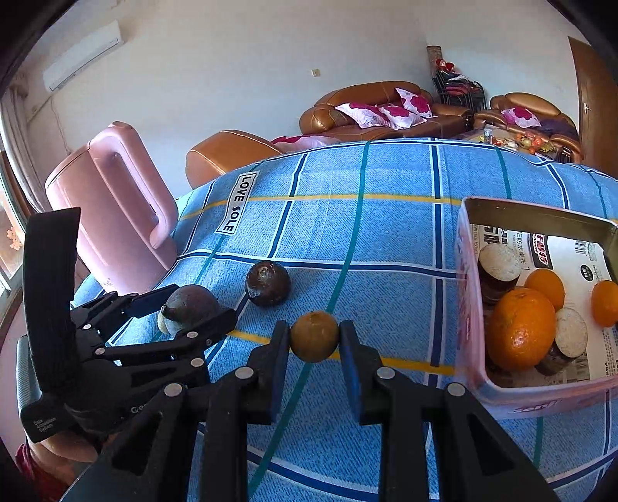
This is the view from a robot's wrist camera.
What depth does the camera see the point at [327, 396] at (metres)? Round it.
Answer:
Depth: 0.12 m.
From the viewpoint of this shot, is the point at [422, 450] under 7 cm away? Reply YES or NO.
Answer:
YES.
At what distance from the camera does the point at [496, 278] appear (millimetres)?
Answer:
About 113 mm.
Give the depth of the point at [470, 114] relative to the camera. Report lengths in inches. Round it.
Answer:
Estimated at 83 in.
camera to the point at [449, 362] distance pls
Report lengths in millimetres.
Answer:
117 mm, roughly.
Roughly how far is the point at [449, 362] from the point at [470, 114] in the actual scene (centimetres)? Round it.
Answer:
It's about 350 cm.
